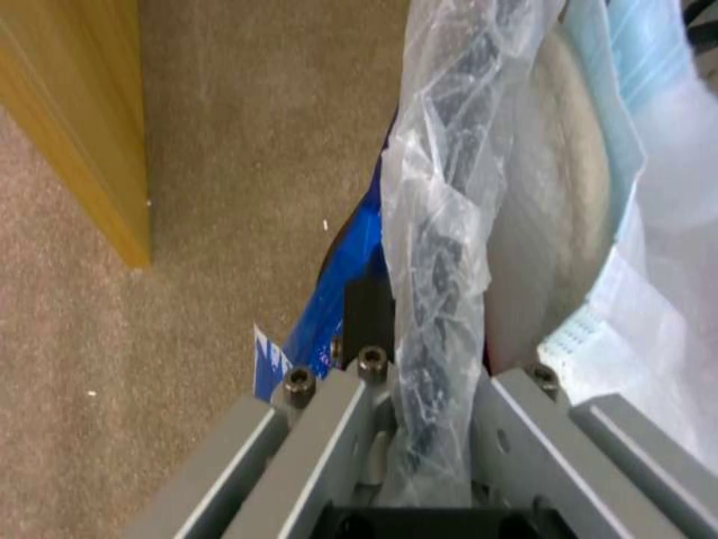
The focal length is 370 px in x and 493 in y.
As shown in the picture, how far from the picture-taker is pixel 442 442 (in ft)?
0.294

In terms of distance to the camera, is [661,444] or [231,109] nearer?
[661,444]

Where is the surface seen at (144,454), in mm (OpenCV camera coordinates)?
(-221, 143, 374)

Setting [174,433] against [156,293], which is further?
[156,293]

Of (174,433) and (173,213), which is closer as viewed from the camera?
(174,433)

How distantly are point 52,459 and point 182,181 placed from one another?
26.7 cm

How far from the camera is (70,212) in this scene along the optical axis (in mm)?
441

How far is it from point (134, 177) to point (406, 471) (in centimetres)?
44.6

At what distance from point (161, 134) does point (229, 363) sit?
26.0cm

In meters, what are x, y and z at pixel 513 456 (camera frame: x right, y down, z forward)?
(0.035, 0.031, 0.082)

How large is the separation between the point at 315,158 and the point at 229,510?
46.9cm

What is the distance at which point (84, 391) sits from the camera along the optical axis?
38.5cm

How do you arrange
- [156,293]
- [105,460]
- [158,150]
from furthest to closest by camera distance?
[158,150]
[156,293]
[105,460]

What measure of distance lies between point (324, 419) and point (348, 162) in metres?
0.458

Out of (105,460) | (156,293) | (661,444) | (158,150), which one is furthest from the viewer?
(158,150)

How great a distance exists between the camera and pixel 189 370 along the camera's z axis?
0.405m

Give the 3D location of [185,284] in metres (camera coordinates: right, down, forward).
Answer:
(-0.206, 0.012, 0.434)

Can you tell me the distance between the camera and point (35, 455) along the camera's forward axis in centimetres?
36.2

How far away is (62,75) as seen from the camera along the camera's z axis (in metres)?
0.286

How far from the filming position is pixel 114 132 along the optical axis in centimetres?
38.1

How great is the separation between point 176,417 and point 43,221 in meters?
0.249

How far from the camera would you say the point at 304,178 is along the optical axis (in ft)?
1.636

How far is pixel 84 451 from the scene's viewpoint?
368mm
